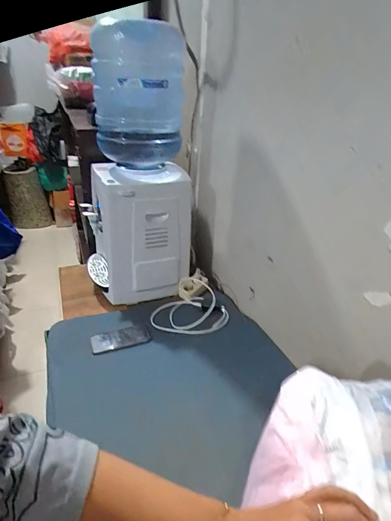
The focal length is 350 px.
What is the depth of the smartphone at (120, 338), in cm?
103.8
